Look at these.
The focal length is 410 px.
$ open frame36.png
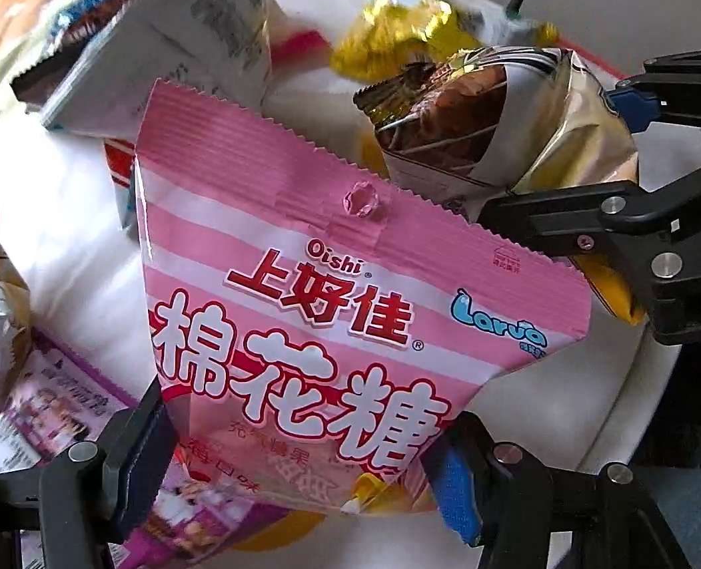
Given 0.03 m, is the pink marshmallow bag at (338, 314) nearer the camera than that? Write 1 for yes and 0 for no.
0
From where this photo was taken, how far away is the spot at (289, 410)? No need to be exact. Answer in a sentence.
In this image, the depth of the spot at (289, 410) is roughly 0.09 m.
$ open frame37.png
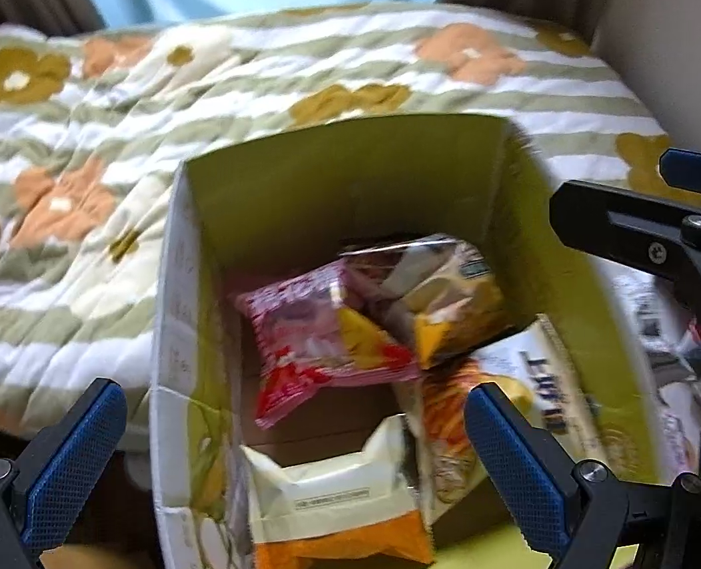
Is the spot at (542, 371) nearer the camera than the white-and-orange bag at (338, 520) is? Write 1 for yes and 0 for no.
0
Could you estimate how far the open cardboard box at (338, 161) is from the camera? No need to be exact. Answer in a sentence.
The distance between the lens and the open cardboard box at (338, 161) is 0.31 m.
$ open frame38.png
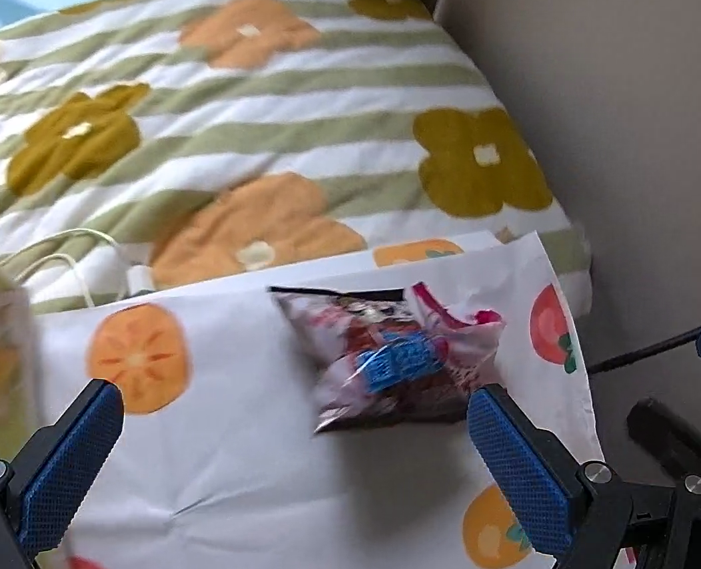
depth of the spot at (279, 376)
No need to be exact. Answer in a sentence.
The spot at (279, 376) lies at roughly 0.31 m from the camera.
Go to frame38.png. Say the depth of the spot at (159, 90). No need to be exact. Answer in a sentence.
Seen from the camera, the spot at (159, 90) lies at a depth of 0.68 m.
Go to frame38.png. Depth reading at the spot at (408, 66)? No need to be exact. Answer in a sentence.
The range from the camera to the spot at (408, 66) is 0.85 m.
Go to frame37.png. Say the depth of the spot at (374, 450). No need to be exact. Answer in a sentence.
In camera coordinates, the spot at (374, 450) has a depth of 0.26 m.
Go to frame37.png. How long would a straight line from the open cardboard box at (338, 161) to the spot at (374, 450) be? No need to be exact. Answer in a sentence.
The distance separating the open cardboard box at (338, 161) and the spot at (374, 450) is roughly 0.22 m.
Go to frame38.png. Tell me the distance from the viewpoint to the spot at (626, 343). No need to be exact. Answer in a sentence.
In camera coordinates, the spot at (626, 343) has a depth of 0.65 m.
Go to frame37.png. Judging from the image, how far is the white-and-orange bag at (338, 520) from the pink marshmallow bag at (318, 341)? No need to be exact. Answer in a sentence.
The distance from the white-and-orange bag at (338, 520) to the pink marshmallow bag at (318, 341) is 0.12 m.
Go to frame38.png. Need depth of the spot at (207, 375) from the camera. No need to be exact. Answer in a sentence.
From the look of it, the spot at (207, 375) is 0.29 m from the camera.
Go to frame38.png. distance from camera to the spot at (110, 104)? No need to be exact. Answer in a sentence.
The spot at (110, 104) has a depth from the camera of 0.64 m.
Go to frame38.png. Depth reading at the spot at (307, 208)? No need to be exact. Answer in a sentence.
Relative to the camera, the spot at (307, 208) sits at a depth of 0.62 m.
